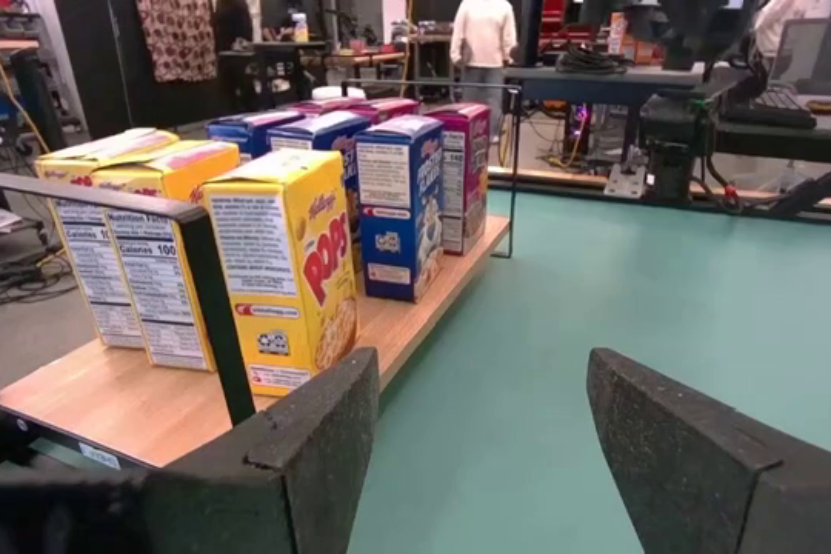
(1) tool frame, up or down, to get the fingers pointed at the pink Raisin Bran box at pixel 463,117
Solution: up
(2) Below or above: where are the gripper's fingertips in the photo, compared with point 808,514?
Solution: above
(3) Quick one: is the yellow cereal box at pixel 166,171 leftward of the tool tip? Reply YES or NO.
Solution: YES
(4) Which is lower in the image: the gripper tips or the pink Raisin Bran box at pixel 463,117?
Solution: the gripper tips
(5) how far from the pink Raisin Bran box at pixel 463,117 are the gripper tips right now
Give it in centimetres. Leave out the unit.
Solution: 32.1
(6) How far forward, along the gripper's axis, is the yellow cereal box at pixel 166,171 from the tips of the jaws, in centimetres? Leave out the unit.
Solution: 15.4
